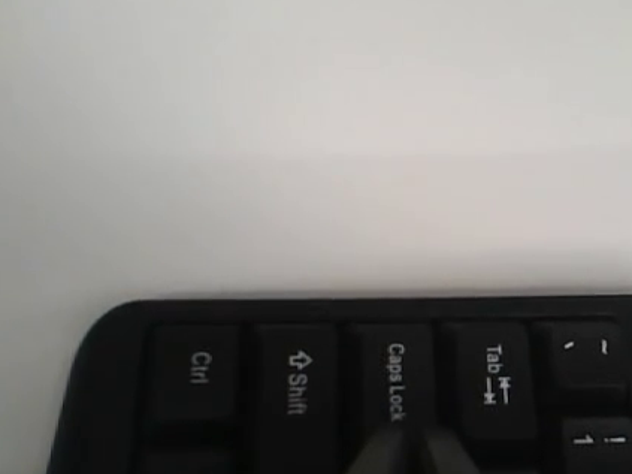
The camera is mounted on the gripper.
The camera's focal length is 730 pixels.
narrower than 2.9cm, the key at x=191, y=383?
Yes.
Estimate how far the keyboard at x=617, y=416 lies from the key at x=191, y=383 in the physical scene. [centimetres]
Around 8.2cm.
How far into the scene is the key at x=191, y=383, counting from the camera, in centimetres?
Around 14.0cm.
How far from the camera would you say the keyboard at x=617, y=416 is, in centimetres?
Around 14.3cm.
